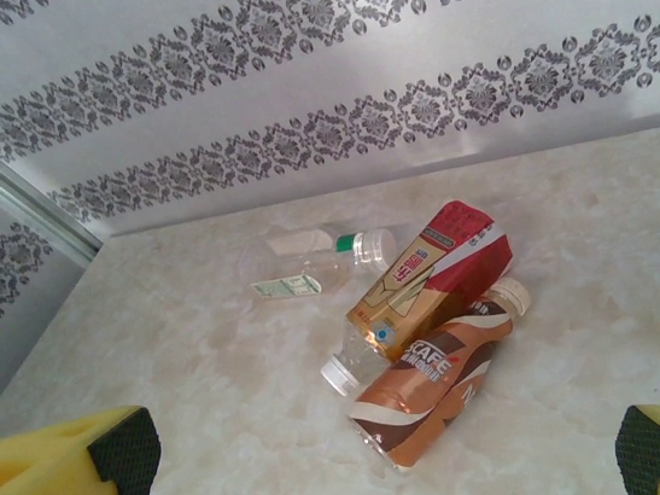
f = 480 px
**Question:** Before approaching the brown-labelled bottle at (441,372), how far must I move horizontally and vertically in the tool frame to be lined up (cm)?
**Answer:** right 3.7 cm, down 14.2 cm

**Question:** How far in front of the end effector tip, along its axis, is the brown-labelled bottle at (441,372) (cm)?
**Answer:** about 18.5 cm

